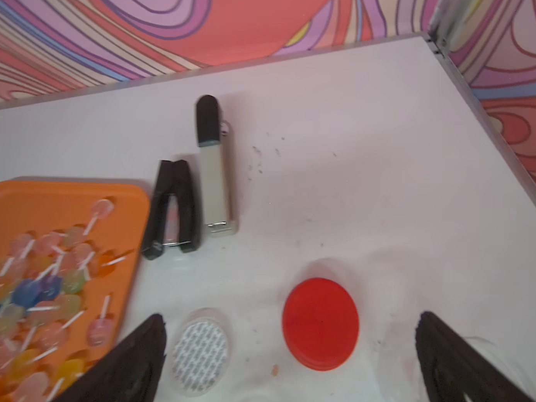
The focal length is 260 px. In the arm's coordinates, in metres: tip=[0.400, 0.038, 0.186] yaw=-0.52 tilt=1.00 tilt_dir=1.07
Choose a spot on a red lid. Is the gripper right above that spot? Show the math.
Red lid: at (320, 323)
Where the gripper would land: (298, 337)
Gap right in the picture ≈ 0.018 m
Gap up in the picture ≈ 0.010 m
Picture right, in the arm's axes = (cos(yaw), sin(yaw)) = (cos(-0.52), sin(-0.52)) = (0.868, -0.497)
Picture up, in the arm's axes = (-sin(yaw), cos(yaw)) = (0.497, 0.868)
Move = gap right × picture right + gap up × picture up = 0.018 × (0.868, -0.497) + 0.010 × (0.497, 0.868) = (0.021, 0.000) m
Target = tip + move = (0.400, 0.038) + (0.021, 0.000) = (0.421, 0.038) m
Distance to move = √(0.021² + 0.000²) = 0.021 m
Lined up (within 0.02 m)? 0.021 ≥ 0.02, so no
